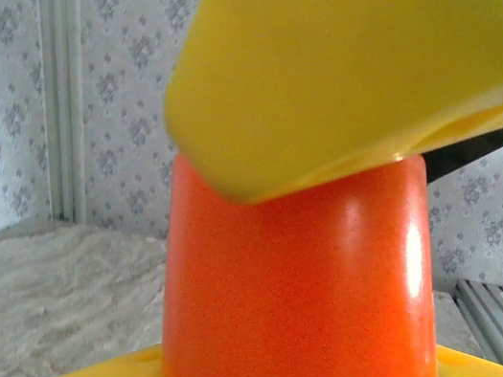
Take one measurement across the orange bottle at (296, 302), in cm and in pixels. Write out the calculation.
Actual size: about 4.6 cm
Opposite edges: (165, 302), (433, 302)
Size in pixels = 433 - 165 = 268 px
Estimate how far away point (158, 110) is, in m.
0.64
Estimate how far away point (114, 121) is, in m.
0.65
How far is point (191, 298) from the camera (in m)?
0.06
